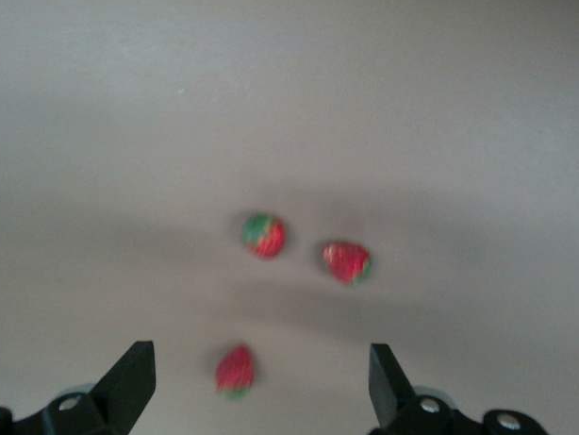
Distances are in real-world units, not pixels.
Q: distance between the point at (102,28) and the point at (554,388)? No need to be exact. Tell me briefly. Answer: 18 in or so.
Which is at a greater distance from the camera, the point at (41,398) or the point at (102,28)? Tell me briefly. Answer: That's the point at (41,398).
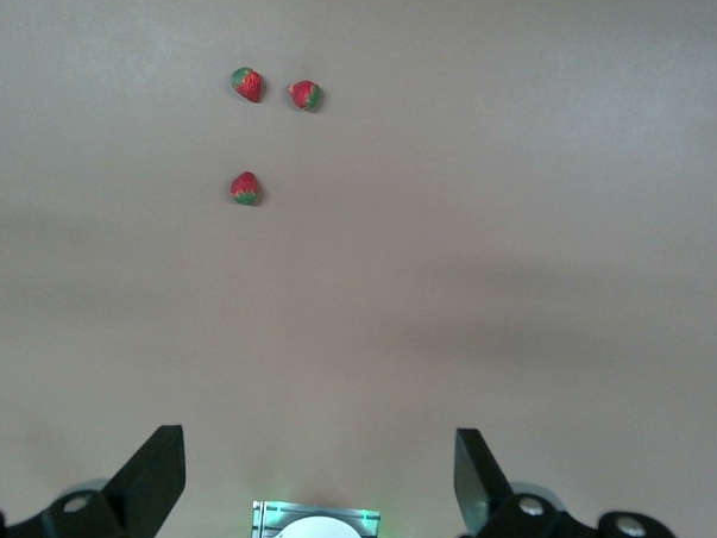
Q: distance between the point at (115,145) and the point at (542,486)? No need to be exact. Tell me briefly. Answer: 30 in or so.
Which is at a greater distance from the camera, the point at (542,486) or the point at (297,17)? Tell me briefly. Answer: That's the point at (542,486).
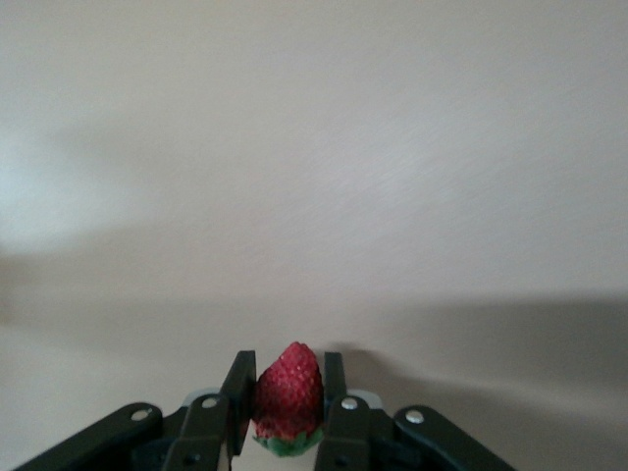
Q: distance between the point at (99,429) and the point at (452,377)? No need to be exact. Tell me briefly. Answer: 5 in or so.
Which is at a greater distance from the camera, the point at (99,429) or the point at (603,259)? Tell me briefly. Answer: That's the point at (603,259).
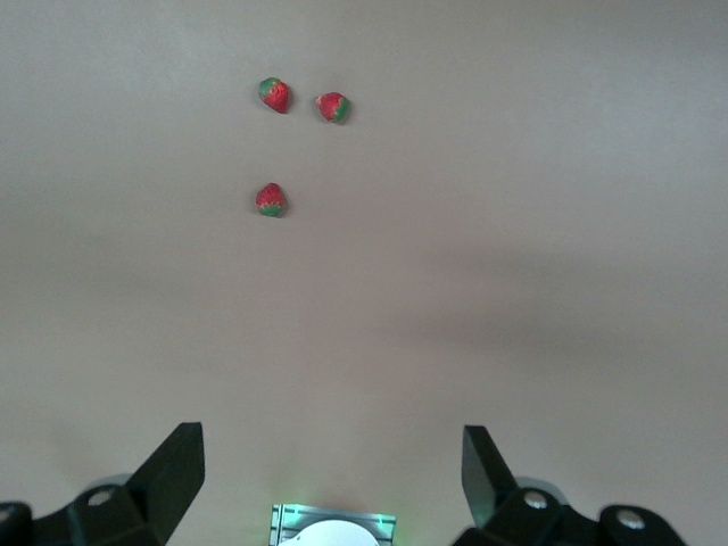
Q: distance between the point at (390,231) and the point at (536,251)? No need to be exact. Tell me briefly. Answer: 7 in or so.
